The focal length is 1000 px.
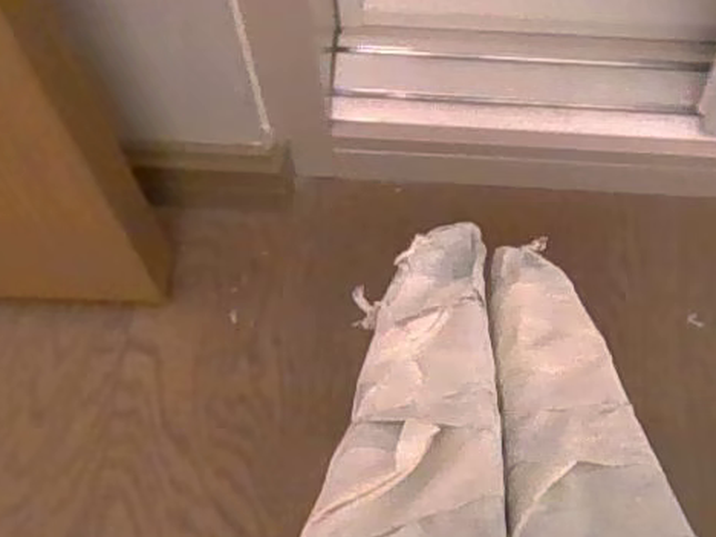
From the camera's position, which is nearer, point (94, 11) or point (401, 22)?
point (94, 11)

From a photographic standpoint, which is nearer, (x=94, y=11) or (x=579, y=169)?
(x=94, y=11)

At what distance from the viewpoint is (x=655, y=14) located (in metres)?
0.800

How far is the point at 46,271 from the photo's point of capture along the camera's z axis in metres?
0.721

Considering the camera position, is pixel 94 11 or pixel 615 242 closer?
pixel 94 11

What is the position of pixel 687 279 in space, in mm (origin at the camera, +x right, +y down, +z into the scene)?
(261, 9, 779)

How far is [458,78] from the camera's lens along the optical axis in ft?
2.585

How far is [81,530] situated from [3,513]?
60 millimetres

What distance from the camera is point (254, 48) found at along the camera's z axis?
67.9 centimetres

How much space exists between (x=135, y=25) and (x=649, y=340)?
0.438 metres

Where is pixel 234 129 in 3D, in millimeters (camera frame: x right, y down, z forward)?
(-93, -105, 761)

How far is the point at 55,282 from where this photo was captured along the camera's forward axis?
2.422ft

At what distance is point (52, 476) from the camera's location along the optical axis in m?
0.732

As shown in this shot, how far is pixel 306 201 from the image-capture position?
2.708 feet

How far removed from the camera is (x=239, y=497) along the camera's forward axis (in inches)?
28.28

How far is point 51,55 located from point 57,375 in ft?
1.045

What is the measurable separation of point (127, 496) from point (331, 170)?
0.305 metres

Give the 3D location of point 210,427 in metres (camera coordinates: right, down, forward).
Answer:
(-0.110, 0.120, 0.742)

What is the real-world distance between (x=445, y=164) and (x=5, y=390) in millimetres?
388

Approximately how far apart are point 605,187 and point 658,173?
45 mm

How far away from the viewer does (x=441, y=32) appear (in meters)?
0.806
